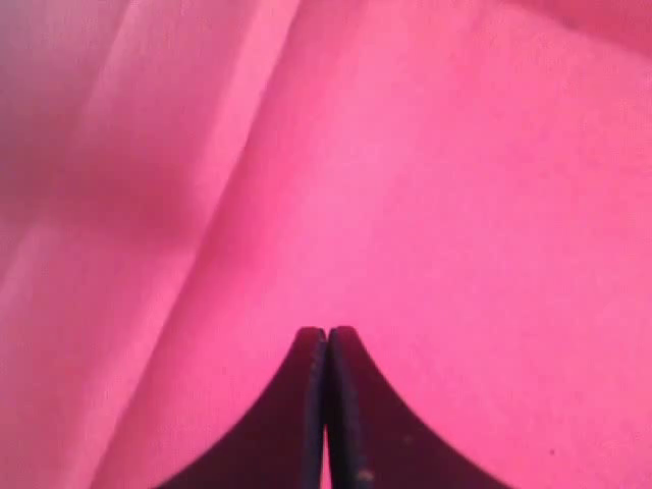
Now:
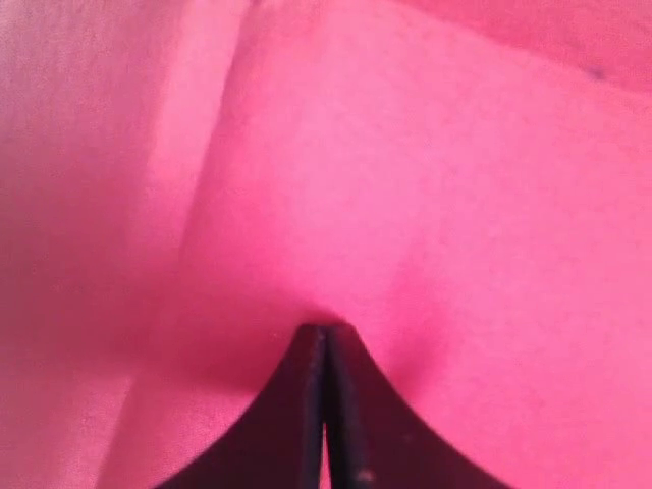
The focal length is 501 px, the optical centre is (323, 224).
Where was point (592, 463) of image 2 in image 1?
[606, 458]
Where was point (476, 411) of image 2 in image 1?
[517, 399]
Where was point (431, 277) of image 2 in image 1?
[495, 294]
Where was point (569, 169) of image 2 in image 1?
[608, 231]
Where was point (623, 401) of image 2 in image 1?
[636, 414]
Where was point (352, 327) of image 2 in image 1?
moved
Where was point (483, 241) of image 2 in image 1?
[537, 274]
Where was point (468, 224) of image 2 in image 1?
[527, 260]
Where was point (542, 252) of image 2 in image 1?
[581, 288]
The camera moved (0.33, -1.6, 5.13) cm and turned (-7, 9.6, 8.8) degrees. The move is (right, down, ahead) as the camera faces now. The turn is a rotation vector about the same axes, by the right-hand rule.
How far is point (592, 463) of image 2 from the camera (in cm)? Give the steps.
Same point in image 1: (606, 458)
Lens distortion: small
With the camera's turn undone = (606, 458) rotated by (7, -9.6, -8.8) degrees = (519, 339)
Disparity in y = 339 − 463 = -124 px
Pixels from centre = 339 − 224 = 115 px
Depth = (focal length × move down − pixels from centre × move ahead) ÷ disparity = (501 × (-1.6) − 115 × 5.13) ÷ (-124) = (-801.6 − 589.95) ÷ (-124) = -1391.55 ÷ (-124) = 11.2 cm
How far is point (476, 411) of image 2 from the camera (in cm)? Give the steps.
Same point in image 1: (517, 399)
Lens distortion: small
With the camera's turn undone = (517, 399) rotated by (7, -9.6, -8.8) degrees = (439, 303)
Disparity in y = 303 − 411 = -108 px
Pixels from centre = 303 − 224 = 79 px
Depth = (focal length × move down − pixels from centre × move ahead) ÷ disparity = (501 × (-1.6) − 79 × 5.13) ÷ (-108) = (-801.6 − 405.27) ÷ (-108) = -1206.87 ÷ (-108) = 11.2 cm
